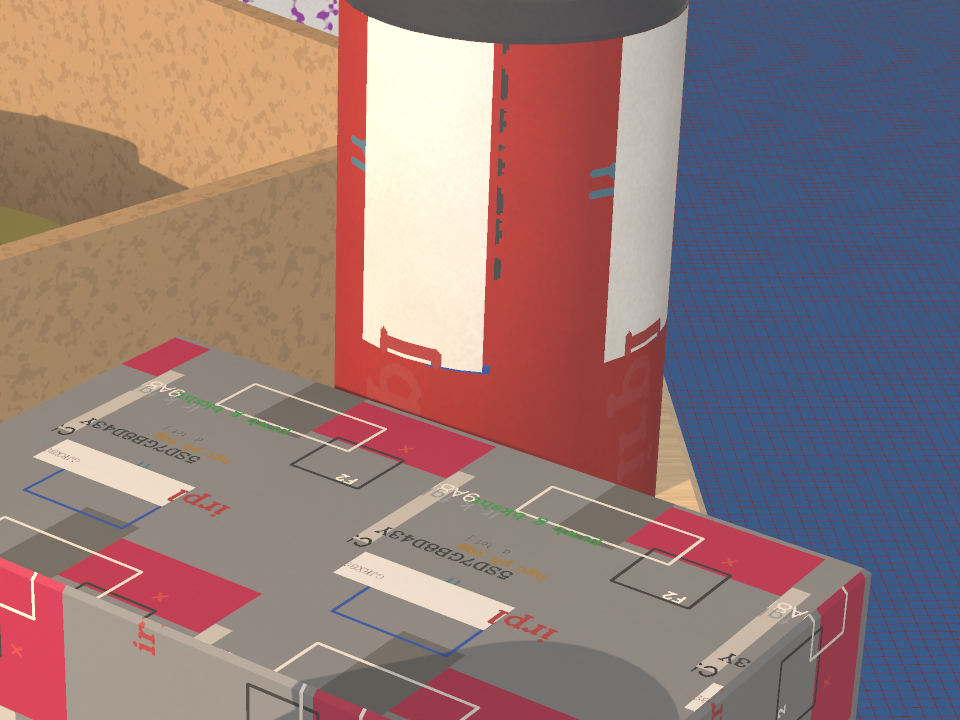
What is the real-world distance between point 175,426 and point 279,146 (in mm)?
189

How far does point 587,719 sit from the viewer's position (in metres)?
0.316

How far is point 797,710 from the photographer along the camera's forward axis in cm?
34.4

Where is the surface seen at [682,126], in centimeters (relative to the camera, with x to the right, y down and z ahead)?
(22.9, -26.4, 299.1)

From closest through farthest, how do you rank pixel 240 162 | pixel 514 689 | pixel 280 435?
pixel 514 689 → pixel 280 435 → pixel 240 162

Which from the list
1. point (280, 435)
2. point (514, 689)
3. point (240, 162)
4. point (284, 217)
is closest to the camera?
point (514, 689)

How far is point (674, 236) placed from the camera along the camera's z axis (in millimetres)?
2691

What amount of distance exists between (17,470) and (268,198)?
11.8 cm

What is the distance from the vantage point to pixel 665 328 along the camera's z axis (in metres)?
0.421

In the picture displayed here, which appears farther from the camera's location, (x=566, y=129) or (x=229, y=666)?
(x=566, y=129)

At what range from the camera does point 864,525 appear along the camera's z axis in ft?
7.027

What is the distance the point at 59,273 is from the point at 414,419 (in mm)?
88

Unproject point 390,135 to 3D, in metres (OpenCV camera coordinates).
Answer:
(-0.013, -0.033, 0.391)

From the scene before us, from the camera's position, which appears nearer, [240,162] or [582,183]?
[582,183]

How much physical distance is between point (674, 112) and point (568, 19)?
0.029 meters

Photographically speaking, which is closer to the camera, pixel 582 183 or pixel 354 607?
pixel 354 607

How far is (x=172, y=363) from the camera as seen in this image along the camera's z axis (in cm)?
40.3

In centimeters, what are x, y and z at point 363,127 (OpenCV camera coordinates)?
(-1.7, -3.5, 39.6)

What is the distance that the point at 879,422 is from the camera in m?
2.315

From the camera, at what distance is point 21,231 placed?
573mm

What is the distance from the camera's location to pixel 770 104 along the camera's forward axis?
3.069m

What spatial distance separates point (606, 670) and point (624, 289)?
0.090 m
